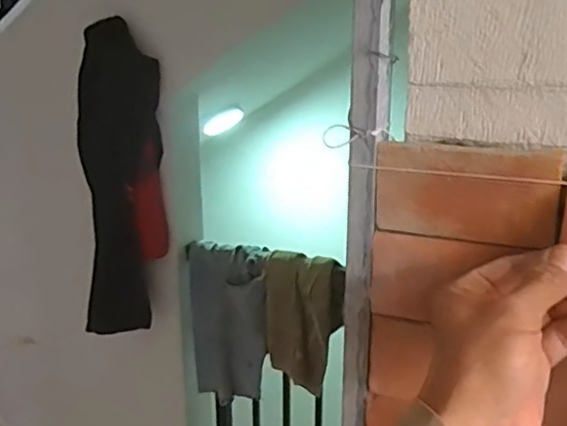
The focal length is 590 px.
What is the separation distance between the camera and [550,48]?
0.343m

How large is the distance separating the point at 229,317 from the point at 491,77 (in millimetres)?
1480

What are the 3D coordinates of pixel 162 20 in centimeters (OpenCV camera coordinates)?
(-34.6, -55.3, 172.0)

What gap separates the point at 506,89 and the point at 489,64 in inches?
0.74

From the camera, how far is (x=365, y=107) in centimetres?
37.8

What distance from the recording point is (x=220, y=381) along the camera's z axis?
6.019ft

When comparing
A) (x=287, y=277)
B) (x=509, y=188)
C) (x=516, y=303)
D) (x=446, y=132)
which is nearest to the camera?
(x=516, y=303)

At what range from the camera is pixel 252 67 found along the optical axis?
2.049 meters

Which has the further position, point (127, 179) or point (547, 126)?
point (127, 179)

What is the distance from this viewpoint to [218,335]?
1.804 metres

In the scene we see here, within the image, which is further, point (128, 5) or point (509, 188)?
point (128, 5)

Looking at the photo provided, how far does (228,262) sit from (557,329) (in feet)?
4.594

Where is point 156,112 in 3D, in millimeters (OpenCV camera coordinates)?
(-351, -280, 1674)

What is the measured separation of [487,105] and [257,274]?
1.316 meters

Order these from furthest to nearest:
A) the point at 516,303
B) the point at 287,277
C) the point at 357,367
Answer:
the point at 287,277 > the point at 357,367 > the point at 516,303

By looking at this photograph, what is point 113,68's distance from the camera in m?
1.652

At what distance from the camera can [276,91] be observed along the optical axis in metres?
2.207

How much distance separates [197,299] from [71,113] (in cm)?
65.2

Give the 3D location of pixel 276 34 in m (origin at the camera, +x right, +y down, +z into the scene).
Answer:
(-0.024, -0.616, 2.029)

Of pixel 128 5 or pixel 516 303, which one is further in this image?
pixel 128 5

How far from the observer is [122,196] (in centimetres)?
167.0

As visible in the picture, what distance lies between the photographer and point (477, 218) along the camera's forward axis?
0.363 metres

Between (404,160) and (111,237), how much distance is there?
1445mm
